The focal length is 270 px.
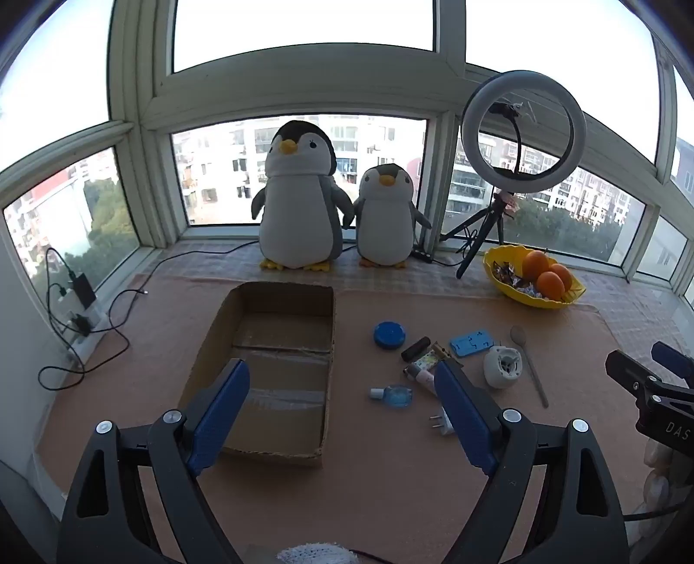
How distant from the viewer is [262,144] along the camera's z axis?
543mm

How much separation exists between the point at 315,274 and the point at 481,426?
49.5 cm

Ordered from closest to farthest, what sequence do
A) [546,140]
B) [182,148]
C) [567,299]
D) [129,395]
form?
[129,395]
[546,140]
[567,299]
[182,148]

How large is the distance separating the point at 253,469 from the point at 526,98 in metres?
0.759

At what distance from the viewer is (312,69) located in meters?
0.371

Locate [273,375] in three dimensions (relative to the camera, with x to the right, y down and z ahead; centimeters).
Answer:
(-9.6, 12.1, 35.3)

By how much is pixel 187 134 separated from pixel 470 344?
0.789 m

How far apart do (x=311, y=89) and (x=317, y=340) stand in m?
0.457

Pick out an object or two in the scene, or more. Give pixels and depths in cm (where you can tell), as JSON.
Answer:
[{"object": "open cardboard box", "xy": [278, 334], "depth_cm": 41.1}, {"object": "small clear blue bottle", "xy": [393, 395]}]

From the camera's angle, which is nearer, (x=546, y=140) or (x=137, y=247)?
(x=546, y=140)

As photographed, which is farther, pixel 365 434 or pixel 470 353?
pixel 470 353

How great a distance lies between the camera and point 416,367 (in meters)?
0.347

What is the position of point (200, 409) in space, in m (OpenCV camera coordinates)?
(-0.048, 0.040, 0.074)

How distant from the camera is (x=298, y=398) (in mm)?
328

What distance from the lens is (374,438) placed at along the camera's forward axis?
0.950ft

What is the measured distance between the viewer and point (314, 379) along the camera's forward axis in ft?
1.153

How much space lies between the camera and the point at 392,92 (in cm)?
39.5

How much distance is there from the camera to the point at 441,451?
10.64 inches
